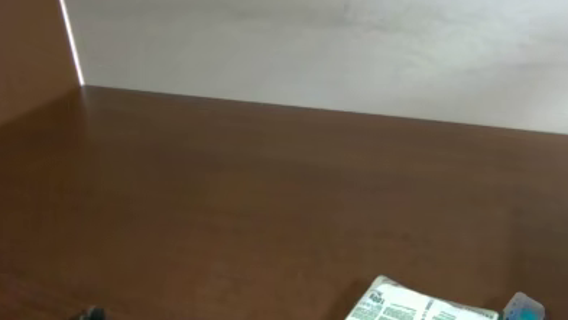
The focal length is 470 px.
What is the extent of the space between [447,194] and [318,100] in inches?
10.01

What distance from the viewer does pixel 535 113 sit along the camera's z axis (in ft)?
1.826

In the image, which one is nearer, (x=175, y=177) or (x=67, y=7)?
(x=175, y=177)

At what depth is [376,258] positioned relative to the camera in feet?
1.230

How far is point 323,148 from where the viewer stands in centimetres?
54.8

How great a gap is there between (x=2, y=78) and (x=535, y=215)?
645 millimetres

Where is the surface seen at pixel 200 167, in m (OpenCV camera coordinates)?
(-0.088, 0.008, 0.522)

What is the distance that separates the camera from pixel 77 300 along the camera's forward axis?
35.6cm

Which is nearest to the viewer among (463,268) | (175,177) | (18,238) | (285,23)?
(463,268)

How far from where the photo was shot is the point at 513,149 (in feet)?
1.720

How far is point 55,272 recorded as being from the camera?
1.265ft

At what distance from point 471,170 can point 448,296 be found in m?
0.198

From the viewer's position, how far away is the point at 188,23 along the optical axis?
2.159ft

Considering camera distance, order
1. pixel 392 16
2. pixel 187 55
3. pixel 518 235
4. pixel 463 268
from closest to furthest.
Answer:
pixel 463 268 → pixel 518 235 → pixel 392 16 → pixel 187 55

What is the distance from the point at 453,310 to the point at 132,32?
59.0 cm

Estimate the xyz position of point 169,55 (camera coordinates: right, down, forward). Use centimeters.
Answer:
(-15.9, -14.7, 69.2)

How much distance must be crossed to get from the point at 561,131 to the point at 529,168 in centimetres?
11.7

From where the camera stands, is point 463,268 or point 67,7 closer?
point 463,268

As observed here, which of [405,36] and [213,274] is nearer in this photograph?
[213,274]

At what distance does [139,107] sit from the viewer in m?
0.680

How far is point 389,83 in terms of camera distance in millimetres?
602

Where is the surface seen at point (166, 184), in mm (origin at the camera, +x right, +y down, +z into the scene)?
(-116, 25, 495)

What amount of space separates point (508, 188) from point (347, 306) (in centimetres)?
23.2
